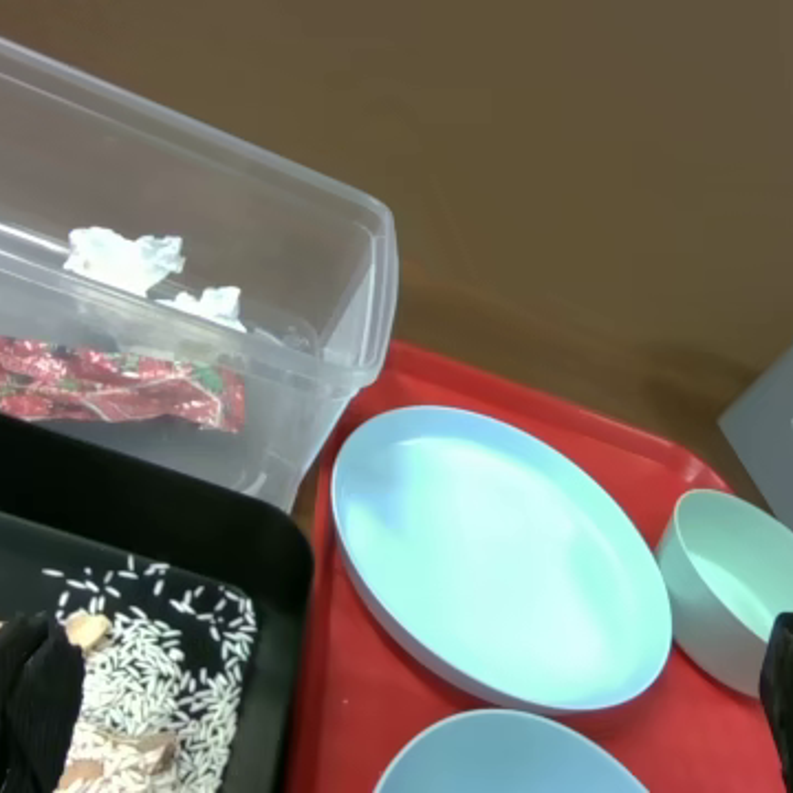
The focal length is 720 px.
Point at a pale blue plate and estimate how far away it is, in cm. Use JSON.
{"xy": [501, 562], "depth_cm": 36.4}
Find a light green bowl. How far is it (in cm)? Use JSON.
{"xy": [745, 573], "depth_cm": 43.1}
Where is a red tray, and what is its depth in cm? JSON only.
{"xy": [688, 736], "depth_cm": 32.7}
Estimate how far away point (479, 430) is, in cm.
42.8
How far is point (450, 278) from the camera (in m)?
0.621
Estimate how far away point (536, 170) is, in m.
0.571
